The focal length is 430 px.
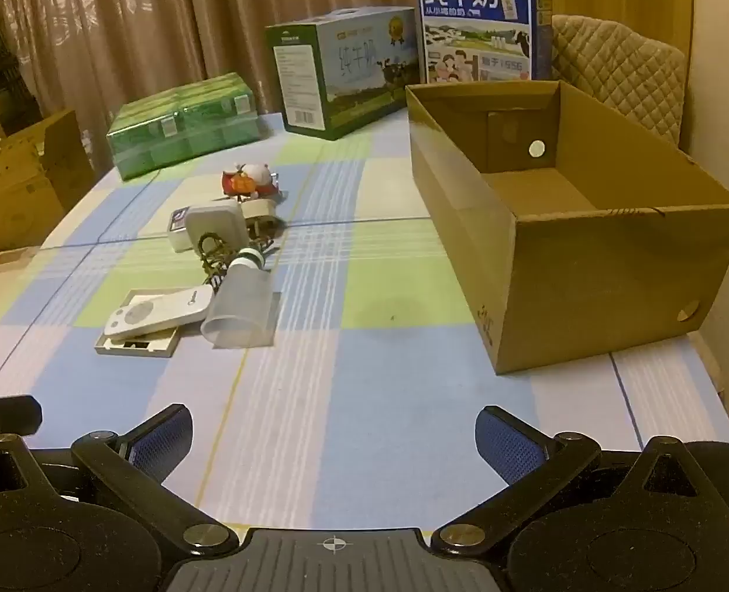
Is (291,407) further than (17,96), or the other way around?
(17,96)

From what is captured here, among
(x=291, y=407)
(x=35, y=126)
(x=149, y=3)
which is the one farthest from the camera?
(x=149, y=3)

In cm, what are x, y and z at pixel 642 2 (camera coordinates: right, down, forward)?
(60.6, -62.2, 63.2)

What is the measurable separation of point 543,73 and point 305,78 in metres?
0.409

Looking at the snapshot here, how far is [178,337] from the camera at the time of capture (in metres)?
0.370

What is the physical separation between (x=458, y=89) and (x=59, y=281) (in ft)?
1.853

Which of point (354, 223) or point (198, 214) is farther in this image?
point (354, 223)

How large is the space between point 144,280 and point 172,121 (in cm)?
35.5

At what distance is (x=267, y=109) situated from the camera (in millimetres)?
1595

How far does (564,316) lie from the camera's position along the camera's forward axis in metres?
0.280

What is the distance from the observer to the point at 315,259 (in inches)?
17.82

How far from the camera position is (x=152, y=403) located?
1.036 ft

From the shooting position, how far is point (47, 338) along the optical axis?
1.260 ft

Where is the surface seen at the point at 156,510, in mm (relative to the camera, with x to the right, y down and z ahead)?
(-33, 35, 59)

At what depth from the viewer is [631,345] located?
311mm

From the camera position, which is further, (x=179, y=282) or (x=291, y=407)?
(x=179, y=282)

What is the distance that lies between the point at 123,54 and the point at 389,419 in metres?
1.888

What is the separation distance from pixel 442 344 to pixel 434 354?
1.3 cm

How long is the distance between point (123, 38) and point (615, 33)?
1.756 metres

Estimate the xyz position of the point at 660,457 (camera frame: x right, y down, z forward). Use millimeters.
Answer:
(60, 32, 69)

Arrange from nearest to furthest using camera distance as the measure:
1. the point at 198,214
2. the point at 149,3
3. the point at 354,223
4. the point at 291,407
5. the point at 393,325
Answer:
1. the point at 291,407
2. the point at 393,325
3. the point at 198,214
4. the point at 354,223
5. the point at 149,3

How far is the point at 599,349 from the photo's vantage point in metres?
0.309

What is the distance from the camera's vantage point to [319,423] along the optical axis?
29.6cm
